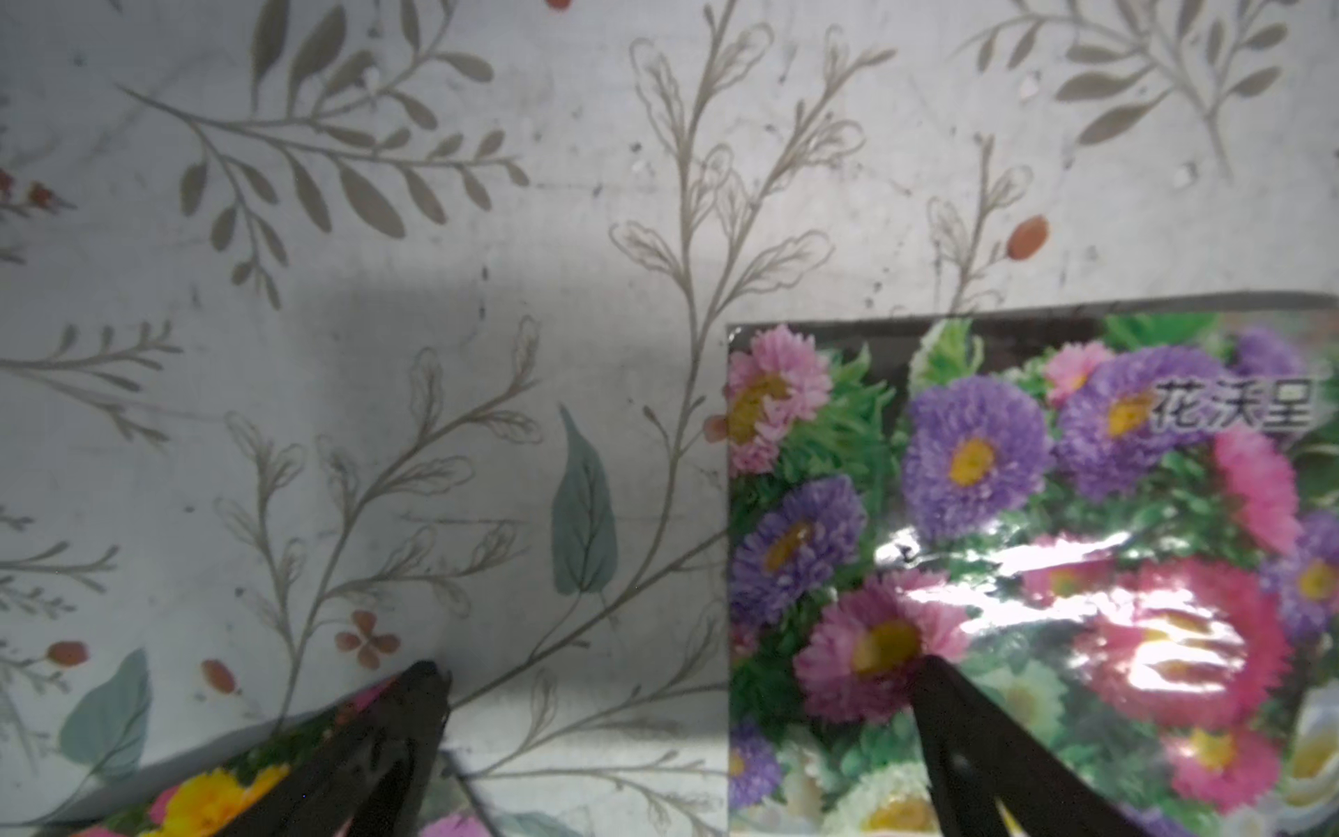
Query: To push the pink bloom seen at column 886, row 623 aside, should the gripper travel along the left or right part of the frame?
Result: right
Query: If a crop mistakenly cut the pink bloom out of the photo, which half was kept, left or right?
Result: left
